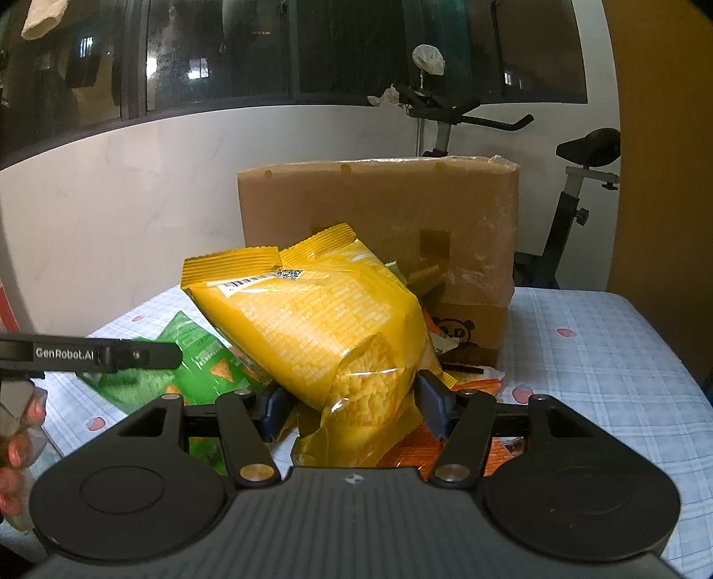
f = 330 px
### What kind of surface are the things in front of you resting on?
A light blue checked covering with small reddish prints

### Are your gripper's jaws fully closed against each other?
No, they are apart, with a yellow packet held between them.

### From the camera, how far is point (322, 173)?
Roughly 30.1 centimeters from the viewpoint.

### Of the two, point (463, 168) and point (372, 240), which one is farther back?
Point (372, 240) is further away.

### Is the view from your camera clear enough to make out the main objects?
Yes, the main objects are reasonably clear, though the windows in the background are dark.

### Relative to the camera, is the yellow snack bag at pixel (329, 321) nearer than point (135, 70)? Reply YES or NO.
YES.

